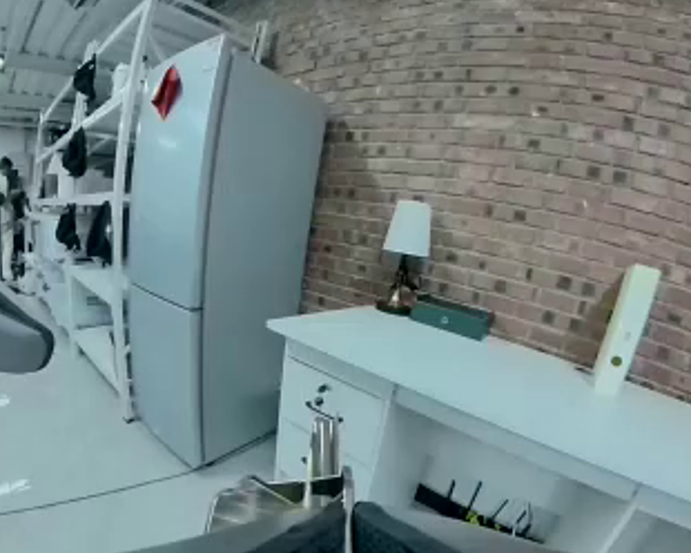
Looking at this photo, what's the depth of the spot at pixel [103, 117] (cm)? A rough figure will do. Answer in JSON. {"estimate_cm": 139}
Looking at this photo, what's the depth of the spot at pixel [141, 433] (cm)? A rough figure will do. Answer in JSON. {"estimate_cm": 129}
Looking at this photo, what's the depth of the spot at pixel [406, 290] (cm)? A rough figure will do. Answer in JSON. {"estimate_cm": 119}
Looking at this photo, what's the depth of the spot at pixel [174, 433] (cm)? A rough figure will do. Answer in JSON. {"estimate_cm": 116}
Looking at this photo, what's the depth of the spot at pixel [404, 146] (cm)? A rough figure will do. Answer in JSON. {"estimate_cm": 126}
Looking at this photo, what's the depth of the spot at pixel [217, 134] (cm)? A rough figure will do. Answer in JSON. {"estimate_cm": 98}
